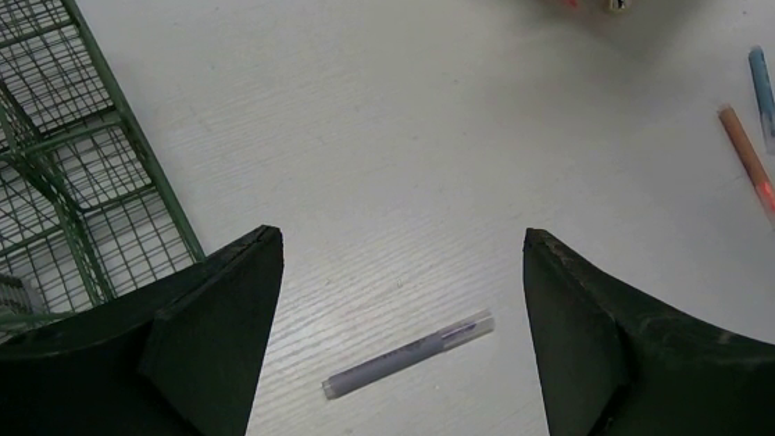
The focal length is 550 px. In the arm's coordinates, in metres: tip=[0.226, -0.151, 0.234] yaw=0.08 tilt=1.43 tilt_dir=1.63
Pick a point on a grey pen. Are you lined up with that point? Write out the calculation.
Grey pen: pixel (460, 332)
Going straight down, the gripper lands at: (366, 388)
Error right in the image ≈ 0.060 m
Error up in the image ≈ 0.036 m
Image right, in the arm's axes = (cos(yaw), sin(yaw)) = (cos(0.08), sin(0.08)) = (0.997, 0.080)
Image up, in the arm's axes = (-sin(yaw), cos(yaw)) = (-0.080, 0.997)
Move = error right × image right + error up × image up = 0.060 × (0.997, 0.080) + 0.036 × (-0.080, 0.997) = (0.057, 0.041) m
Target = tip + move = (0.226, -0.151) + (0.057, 0.041) = (0.283, -0.110) m
Length of the move = √(0.057² + 0.041²) = 0.070 m
Lined up (within 0.02 m)? 0.070 ≥ 0.02, so no
